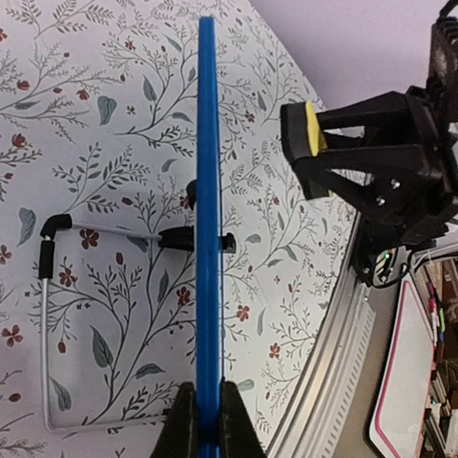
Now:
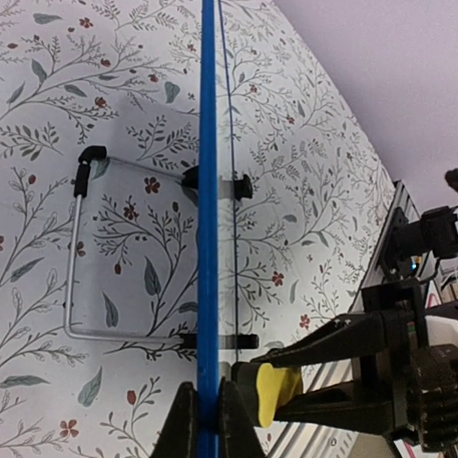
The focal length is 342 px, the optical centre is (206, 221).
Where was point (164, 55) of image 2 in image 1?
[97, 61]
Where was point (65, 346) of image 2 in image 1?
[21, 439]
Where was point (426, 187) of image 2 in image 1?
hidden
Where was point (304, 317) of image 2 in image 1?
[273, 346]
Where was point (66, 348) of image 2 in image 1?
[23, 441]
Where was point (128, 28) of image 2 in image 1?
[51, 33]
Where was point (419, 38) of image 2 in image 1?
[392, 14]
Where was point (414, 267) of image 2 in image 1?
[387, 257]
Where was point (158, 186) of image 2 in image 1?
[97, 237]
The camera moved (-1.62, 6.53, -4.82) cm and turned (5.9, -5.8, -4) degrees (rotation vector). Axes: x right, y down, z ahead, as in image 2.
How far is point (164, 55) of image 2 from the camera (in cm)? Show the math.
Match in image 1: (97, 61)
Lens distortion: too large to triangulate
Depth by eye: about 36.6 cm
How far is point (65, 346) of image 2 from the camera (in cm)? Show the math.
Match in image 1: (21, 439)
Lens distortion: too large to triangulate
Depth by eye: about 21.6 cm
